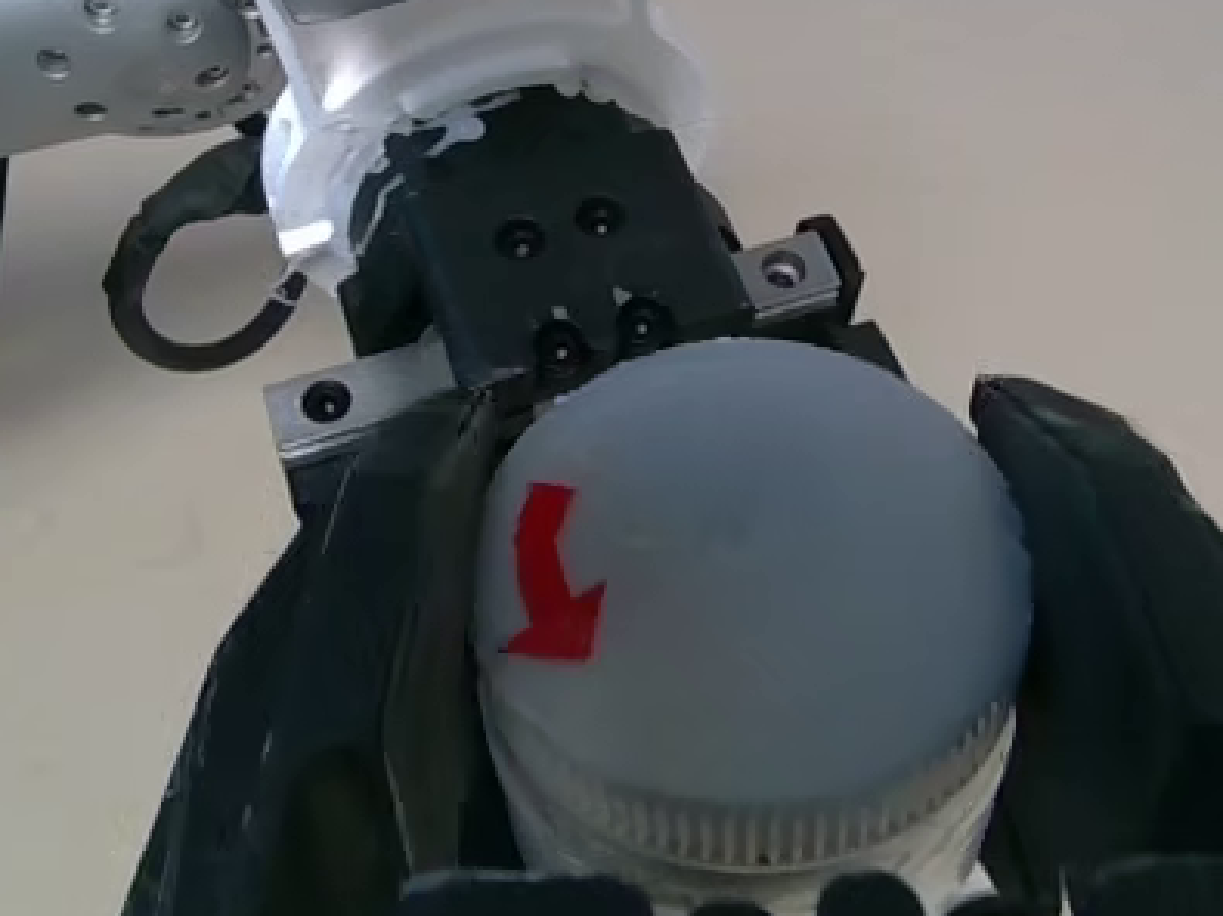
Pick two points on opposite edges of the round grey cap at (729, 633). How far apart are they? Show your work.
Actual size: about 4.6 cm
Edge pixels: (475, 622), (1025, 647)
Size in the image = sqrt((1025 - 475)^2 + (647 - 622)^2) = 551 px
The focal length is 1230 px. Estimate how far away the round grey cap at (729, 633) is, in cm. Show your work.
Depth = focal length * actual size / size in the image = 1230 * 4.6 / 551 = 10.3 cm
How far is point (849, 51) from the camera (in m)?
0.573
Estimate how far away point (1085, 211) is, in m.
0.474
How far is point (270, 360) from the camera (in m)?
0.424
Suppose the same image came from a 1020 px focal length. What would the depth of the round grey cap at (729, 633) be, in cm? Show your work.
Depth = focal length * actual size / size in the image = 1020 * 4.6 / 551 = 8.5 cm
